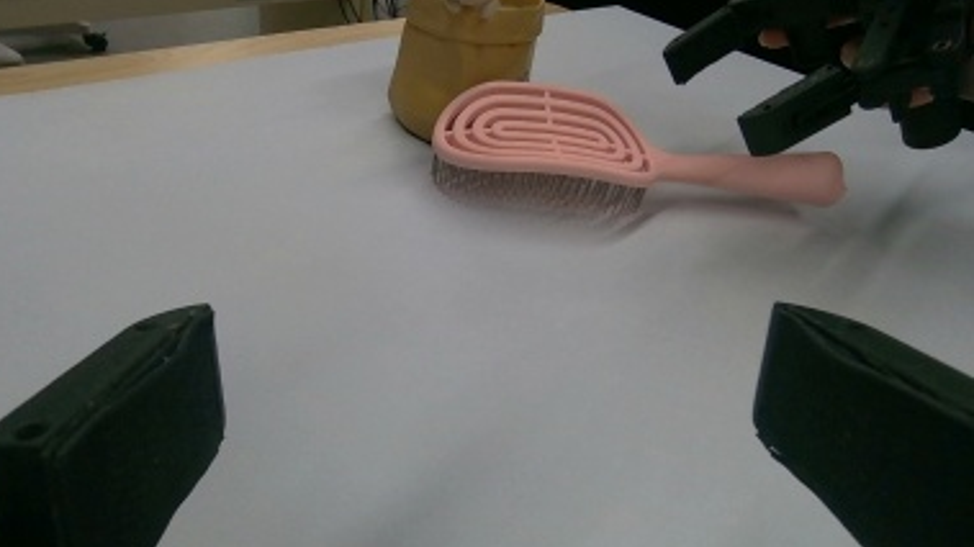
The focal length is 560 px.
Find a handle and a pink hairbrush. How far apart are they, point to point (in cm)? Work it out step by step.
Handle: at (797, 178), depth ≈ 29.4 cm
Pink hairbrush: at (540, 147), depth ≈ 26.4 cm
Gap in the image plane ≈ 14.3 cm
Depth gap = 29.4 - 26.4 = 3.0 cm
Total distance = √(gap in the image plane² + depth gap²) = √(14.3² + 3.0²) = 14.6 cm
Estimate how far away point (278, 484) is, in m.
0.16
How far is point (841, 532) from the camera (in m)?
0.17
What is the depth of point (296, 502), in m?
0.16
